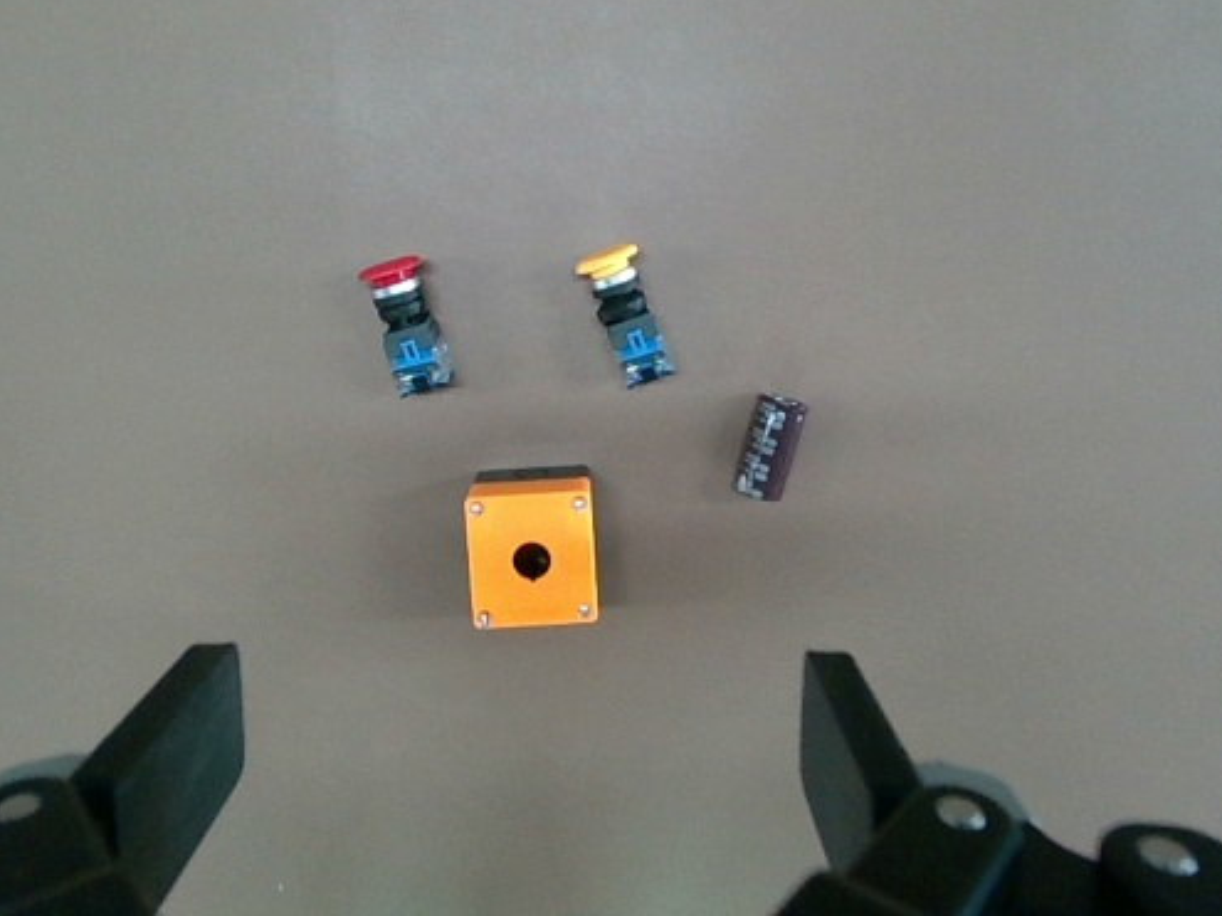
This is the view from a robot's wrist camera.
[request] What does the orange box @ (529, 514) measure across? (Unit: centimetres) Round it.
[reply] 7 cm.
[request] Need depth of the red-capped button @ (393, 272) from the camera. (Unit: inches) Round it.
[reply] 22 in.
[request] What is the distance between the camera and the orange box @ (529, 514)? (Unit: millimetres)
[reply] 543 mm.
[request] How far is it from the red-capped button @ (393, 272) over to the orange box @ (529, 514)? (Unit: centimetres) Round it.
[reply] 16 cm.
